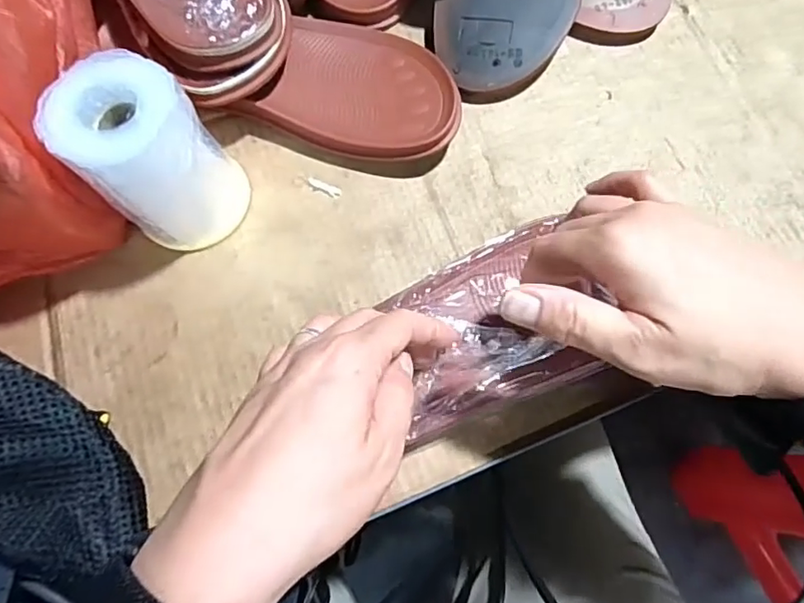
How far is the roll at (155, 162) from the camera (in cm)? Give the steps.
Edges: (61, 75), (239, 227)
Physical size ≈ 13.1 cm
Size in pixels = √((239 - 61)² + (227 - 75)²) = 234 px
Focal length ≈ 560 px
Distance from the camera = focal length · physical size / size in pixels = 560 · 13.1 / 234 = 31.4 cm
